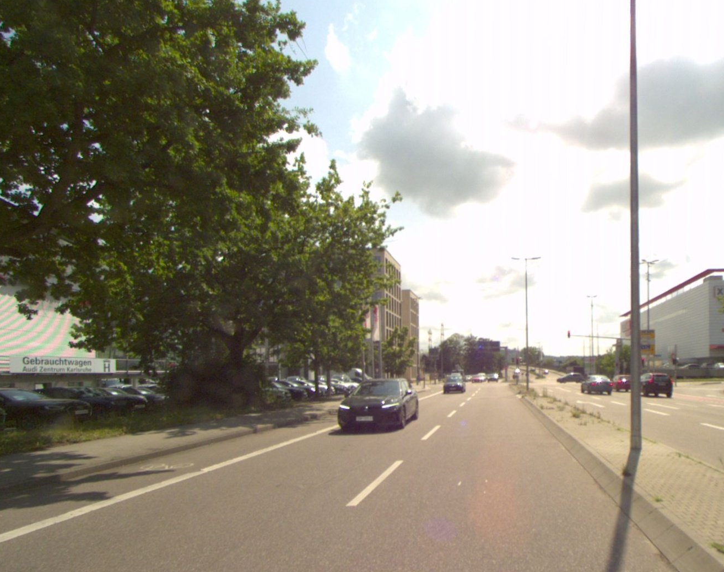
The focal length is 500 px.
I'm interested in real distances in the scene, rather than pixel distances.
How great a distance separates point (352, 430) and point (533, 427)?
5.31m

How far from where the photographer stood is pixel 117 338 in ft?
84.2

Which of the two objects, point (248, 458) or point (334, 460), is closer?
point (334, 460)

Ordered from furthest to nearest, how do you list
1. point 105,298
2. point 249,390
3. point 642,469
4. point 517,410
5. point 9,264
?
point 249,390, point 517,410, point 9,264, point 105,298, point 642,469

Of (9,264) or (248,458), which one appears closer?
(248,458)

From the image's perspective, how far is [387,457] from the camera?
32.8 ft

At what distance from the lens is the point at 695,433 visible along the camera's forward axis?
10.9 meters

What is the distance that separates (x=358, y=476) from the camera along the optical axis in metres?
8.14

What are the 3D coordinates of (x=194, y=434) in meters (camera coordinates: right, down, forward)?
(-4.46, 4.18, 14.72)

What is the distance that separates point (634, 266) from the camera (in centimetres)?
766

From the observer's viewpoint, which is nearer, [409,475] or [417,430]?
[409,475]

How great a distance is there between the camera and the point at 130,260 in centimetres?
1505

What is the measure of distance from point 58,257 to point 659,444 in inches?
548

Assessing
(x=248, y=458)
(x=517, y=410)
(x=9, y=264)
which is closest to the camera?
(x=248, y=458)

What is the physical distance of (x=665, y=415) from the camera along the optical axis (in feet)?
52.6

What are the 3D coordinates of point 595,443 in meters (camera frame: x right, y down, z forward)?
(4.46, 2.96, 8.61)

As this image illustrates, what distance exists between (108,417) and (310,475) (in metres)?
9.93

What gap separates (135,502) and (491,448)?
249 inches

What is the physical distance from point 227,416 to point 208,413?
0.67m

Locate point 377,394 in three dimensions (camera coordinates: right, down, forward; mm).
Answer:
(559, 3524, 16159)

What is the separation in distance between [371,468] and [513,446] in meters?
3.29

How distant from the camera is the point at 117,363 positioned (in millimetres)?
41349

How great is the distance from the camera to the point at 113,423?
16.4 m
